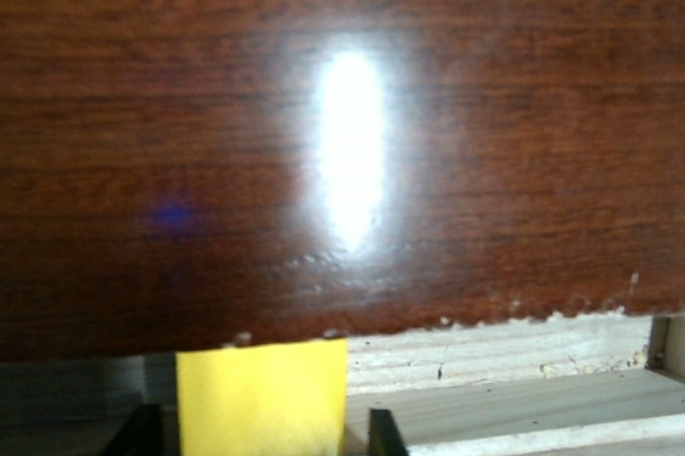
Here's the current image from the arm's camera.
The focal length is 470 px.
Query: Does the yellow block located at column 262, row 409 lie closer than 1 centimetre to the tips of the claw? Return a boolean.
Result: False
